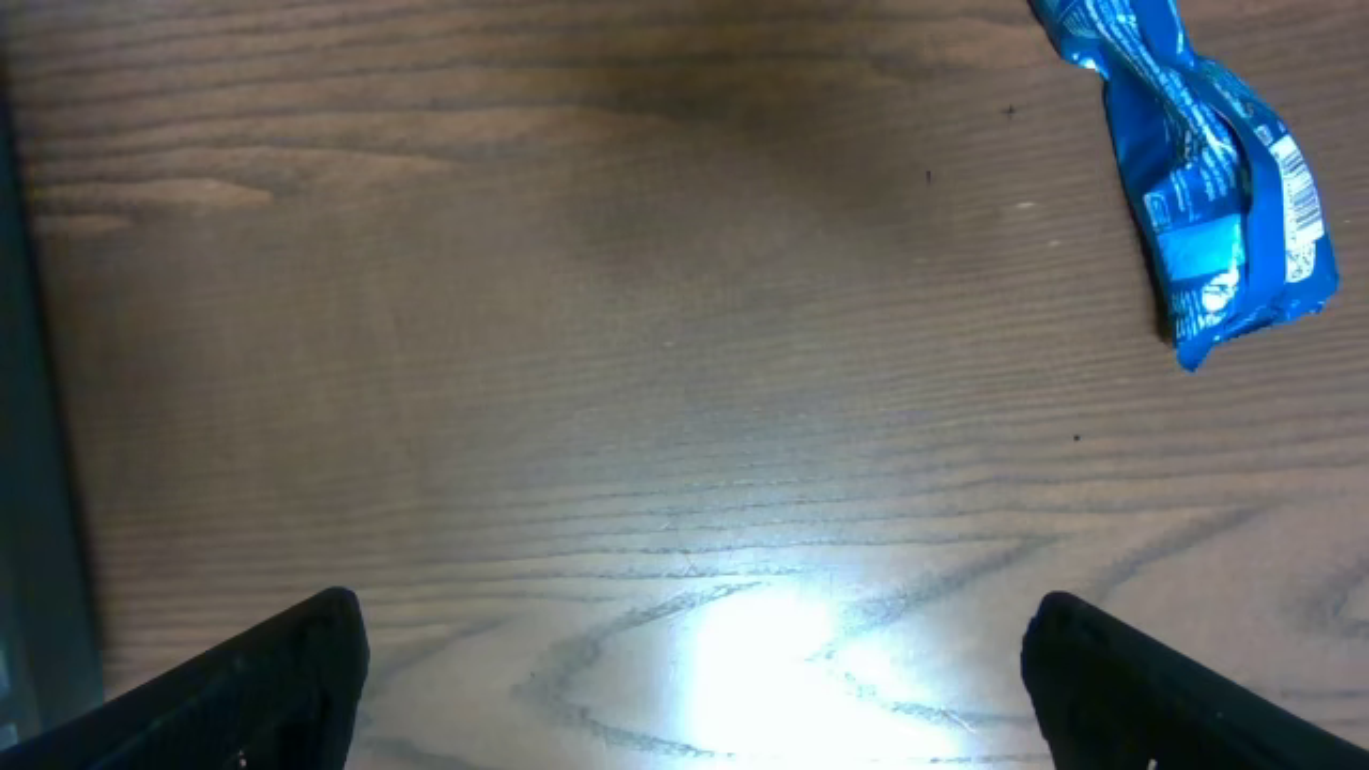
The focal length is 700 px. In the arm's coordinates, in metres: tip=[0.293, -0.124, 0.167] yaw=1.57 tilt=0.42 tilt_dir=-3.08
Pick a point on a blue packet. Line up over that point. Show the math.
Blue packet: pixel (1220, 185)
Going straight down, the gripper lands at: (700, 457)
Gap right in the image ≈ 0.185 m
Gap up in the image ≈ 0.102 m
Image right, in the arm's axes = (cos(yaw), sin(yaw)) = (cos(1.57), sin(1.57)) = (0.001, 1.000)
Image up, in the arm's axes = (-sin(yaw), cos(yaw)) = (-1.000, 0.001)
Move = gap right × image right + gap up × image up = 0.185 × (0.001, 1.000) + 0.102 × (-1.000, 0.001) = (-0.102, 0.185) m
New position = tip + move = (0.293, -0.124) + (-0.102, 0.185) = (0.191, 0.061) m
Length of the move = √((-0.102)² + 0.185²) = 0.211 m
Lined up before the move (within 0.02 m)? 0.211 ≥ 0.02, so no
